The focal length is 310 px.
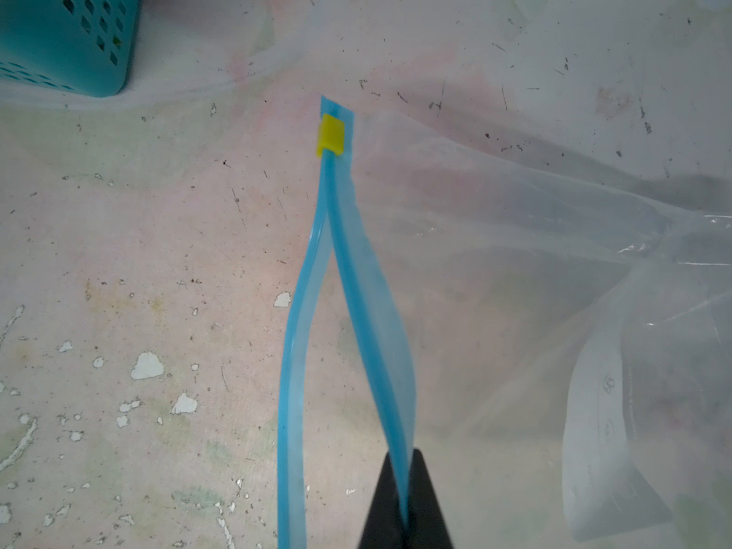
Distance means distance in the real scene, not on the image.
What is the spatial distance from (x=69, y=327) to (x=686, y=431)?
0.46 meters

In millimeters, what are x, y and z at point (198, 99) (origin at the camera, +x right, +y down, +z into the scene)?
(-117, -116, 242)

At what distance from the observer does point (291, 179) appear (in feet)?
0.78

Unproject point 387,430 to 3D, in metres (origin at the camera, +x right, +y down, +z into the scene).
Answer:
(0.007, 0.043, 0.090)

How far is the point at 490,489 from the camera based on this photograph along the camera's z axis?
0.718 ft

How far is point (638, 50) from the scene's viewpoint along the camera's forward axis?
0.773 feet

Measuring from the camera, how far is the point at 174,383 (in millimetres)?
231

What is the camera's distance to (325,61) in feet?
0.79

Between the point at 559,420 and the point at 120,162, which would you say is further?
the point at 120,162

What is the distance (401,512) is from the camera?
2.65 inches

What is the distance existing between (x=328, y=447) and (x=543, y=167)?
0.26 m

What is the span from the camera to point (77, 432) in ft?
0.76

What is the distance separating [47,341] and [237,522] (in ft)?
0.57

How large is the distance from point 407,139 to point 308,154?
0.07m

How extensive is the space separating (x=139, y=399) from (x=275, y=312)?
0.349ft

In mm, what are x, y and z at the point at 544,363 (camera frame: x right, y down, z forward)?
(137, 64, 223)

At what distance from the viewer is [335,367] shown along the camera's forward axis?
228 mm

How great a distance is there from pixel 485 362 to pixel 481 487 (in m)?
0.09

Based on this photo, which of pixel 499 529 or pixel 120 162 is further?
pixel 120 162

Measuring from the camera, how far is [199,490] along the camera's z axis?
0.741 ft
